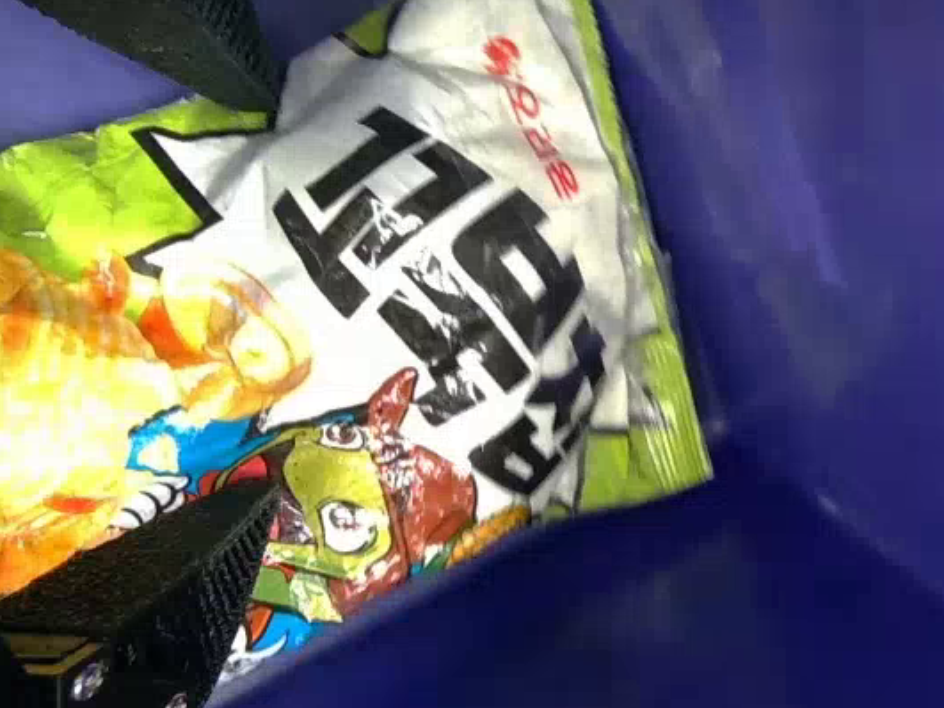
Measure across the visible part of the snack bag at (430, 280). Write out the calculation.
Actual span ~ 14.1 cm
Opposite edges: (112, 413), (638, 194)
Span in pixels = sqrt((638 - 112)**2 + (413 - 194)**2) = 570 px
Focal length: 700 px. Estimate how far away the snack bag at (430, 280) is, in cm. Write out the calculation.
Depth = focal length * actual span / span in pixels = 700 * 14.1 / 570 = 17.3 cm
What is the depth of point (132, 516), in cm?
15.5
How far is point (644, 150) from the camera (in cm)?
20.4
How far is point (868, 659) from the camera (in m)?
0.165
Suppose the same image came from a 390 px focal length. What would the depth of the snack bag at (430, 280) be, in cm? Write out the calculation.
Depth = focal length * actual span / span in pixels = 390 * 14.1 / 570 = 9.6 cm
